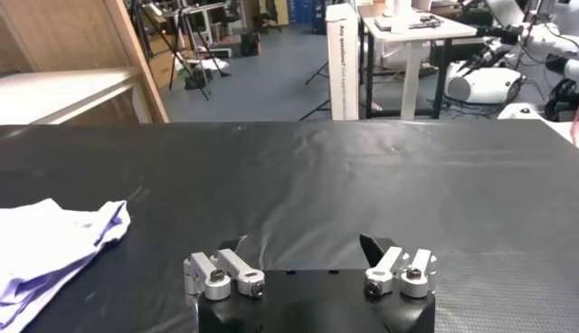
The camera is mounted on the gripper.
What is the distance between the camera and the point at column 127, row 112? 1.29 m
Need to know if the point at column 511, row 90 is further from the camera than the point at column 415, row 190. yep
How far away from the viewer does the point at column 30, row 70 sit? 1.49 m
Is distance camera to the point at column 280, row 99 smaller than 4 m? yep
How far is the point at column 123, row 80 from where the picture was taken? 1.13 m
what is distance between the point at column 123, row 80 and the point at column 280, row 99 1.99 m
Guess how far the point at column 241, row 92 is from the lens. 3.34 m
